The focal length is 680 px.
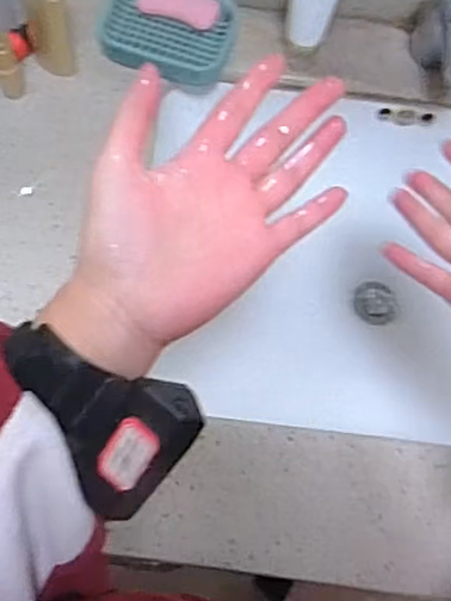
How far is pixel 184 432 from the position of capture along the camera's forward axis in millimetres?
291

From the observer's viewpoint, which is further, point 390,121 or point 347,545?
point 390,121

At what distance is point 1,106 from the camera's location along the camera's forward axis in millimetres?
701

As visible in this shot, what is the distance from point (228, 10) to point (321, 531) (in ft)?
1.76

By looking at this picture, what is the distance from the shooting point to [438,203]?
1.502ft

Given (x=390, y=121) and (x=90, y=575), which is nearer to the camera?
(x=90, y=575)

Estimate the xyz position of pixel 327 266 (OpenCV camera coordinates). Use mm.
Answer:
(124, -41, 838)

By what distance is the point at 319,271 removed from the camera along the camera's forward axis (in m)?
0.84

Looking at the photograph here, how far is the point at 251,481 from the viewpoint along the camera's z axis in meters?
0.58

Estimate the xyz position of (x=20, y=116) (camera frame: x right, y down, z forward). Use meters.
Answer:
(-0.215, -0.193, 0.703)

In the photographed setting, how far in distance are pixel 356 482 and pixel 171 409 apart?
1.123 feet

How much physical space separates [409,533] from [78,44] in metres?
0.58

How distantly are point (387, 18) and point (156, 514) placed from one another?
0.58 m

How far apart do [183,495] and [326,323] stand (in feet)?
1.09

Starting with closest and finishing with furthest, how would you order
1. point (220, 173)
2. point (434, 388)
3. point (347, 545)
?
point (220, 173) < point (347, 545) < point (434, 388)

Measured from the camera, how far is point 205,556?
0.56 m

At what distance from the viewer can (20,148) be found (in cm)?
69.0

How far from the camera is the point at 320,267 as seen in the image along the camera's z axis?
841 mm

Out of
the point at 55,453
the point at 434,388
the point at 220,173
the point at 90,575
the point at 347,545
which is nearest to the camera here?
the point at 55,453

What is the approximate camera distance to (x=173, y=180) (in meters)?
0.33

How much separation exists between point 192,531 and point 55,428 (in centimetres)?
32.0

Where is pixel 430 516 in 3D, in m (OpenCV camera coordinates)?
(0.170, 0.180, 0.579)

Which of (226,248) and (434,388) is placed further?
(434,388)
